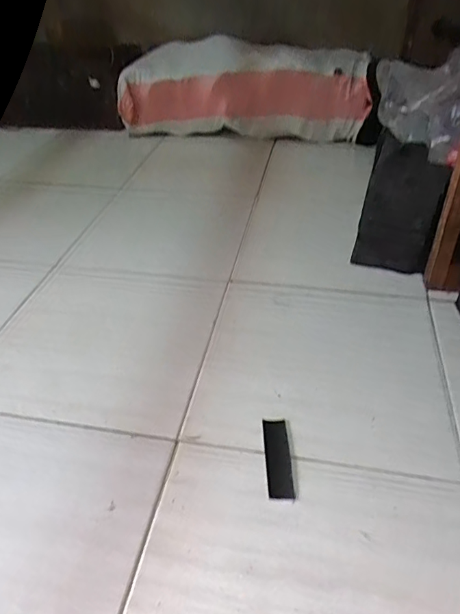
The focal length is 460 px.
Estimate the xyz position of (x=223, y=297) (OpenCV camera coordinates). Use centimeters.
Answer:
(-1.3, -2.0, 93.0)

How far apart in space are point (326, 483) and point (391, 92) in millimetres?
840

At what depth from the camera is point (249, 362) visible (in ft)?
2.602

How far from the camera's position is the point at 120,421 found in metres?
0.701

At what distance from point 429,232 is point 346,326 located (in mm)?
249

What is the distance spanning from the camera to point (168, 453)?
0.653 metres

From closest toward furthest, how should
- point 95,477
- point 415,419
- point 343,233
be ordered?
point 95,477 → point 415,419 → point 343,233

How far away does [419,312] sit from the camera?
34.16 inches

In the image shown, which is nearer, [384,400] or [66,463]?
[66,463]

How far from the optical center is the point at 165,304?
3.017 ft

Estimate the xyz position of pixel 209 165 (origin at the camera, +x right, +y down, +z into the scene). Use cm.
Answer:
(-7.3, -49.4, 161.1)

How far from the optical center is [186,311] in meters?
0.900

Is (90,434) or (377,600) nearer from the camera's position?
(377,600)

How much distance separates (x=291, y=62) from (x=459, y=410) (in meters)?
1.115

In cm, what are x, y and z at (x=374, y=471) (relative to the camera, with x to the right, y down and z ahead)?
(19.6, 22.3, 62.8)

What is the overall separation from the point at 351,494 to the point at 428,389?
0.240m

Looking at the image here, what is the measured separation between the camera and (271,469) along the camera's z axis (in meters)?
0.630

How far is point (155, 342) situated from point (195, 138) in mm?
972

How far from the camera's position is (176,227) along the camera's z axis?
124.9cm

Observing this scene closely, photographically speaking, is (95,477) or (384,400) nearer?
(95,477)

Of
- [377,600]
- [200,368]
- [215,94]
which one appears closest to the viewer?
[377,600]

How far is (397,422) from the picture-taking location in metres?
0.682

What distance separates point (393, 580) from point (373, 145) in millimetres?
1194
